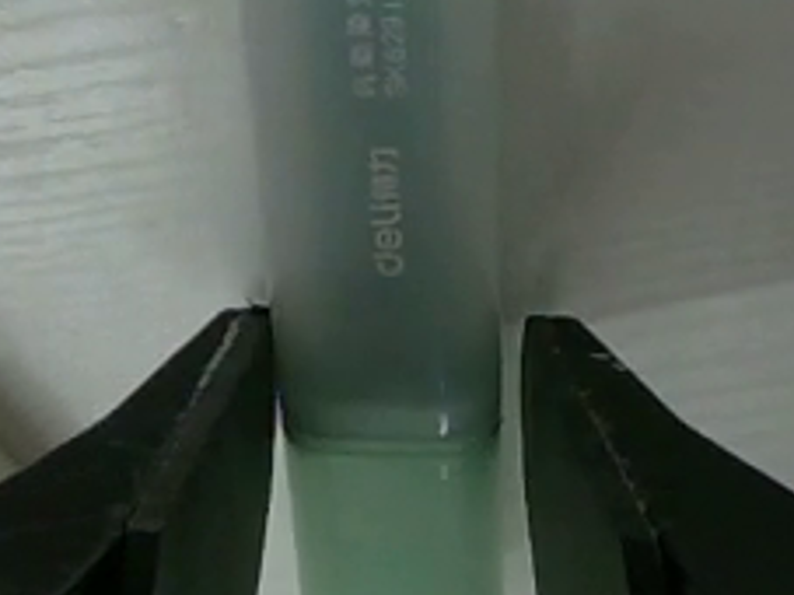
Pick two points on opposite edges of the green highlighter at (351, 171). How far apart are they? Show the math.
Actual span: about 2.2 cm
Opposite edges: (260, 172), (494, 170)
Span in pixels = sqrt((494 - 260)^2 + (172 - 170)^2) = 234 px
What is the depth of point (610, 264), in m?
0.15
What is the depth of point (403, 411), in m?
0.14
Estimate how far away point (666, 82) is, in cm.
13.9
